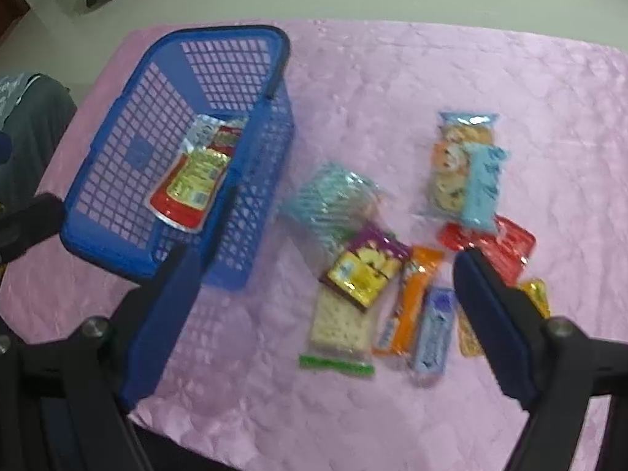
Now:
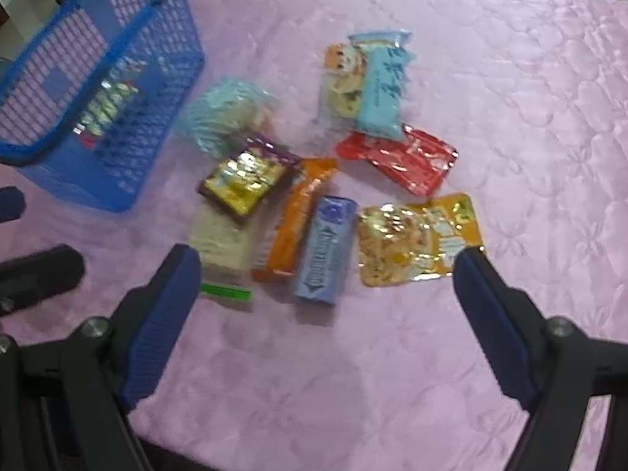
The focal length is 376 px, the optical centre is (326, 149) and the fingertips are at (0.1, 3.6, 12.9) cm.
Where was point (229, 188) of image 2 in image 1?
[351, 281]
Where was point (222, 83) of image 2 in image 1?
[331, 170]
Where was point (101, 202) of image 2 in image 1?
[211, 279]
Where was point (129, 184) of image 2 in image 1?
[237, 261]
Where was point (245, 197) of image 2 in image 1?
[366, 290]
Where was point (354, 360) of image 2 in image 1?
[455, 413]
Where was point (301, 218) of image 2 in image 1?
[417, 308]
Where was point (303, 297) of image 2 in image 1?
[419, 371]
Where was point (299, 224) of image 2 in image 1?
[416, 313]
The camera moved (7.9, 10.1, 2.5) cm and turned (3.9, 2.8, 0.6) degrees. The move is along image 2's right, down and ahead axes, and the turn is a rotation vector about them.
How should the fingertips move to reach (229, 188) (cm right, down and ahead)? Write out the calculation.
In image 1: (351, 281)
Lens distortion: small
With the camera's turn undone = (351, 281) rotated by (-3.9, -2.8, -0.6) degrees = (335, 310)
Parallax in y = 310 − 188 = 122 px
Pixels from centre = 310 − 149 = 161 px
Depth = (focal length × move down − pixels from centre × move ahead) ÷ parallax = (376 × 10.1 − 161 × 2.5) ÷ 122 = (3797.6 − 402.5) ÷ 122 = 3395.1 ÷ 122 = 27.8 cm
Right of the camera ≈ -7.4 cm
Down from the camera ≈ 3.0 cm
Offset = (right, down, depth) − fingertips = (-7.4, 3.0, 27.8) − (0.1, 3.6, 12.9) = (-7.5, -0.6, 14.9) cm
Between the fingers? no
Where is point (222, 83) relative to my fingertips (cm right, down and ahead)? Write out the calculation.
In image 1: (331, 170)
Lens distortion: small
With the camera's turn undone = (331, 170) rotated by (-3.9, -2.8, -0.6) degrees = (313, 196)
Parallax in y = 196 − 83 = 113 px
Pixels from centre = 196 − 149 = 47 px
Depth = (focal length × move down − pixels from centre × move ahead) ÷ parallax = (376 × 10.1 − 47 × 2.5) ÷ 113 = (3797.6 − 117.5) ÷ 113 = 3680.1 ÷ 113 = 32.6 cm
Right of the camera ≈ -9.3 cm
Down from the camera ≈ -5.9 cm
Offset = (right, down, depth) − fingertips = (-9.3, -5.9, 32.6) − (0.1, 3.6, 12.9) = (-9.4, -9.5, 19.7) cm
Between the fingers? no
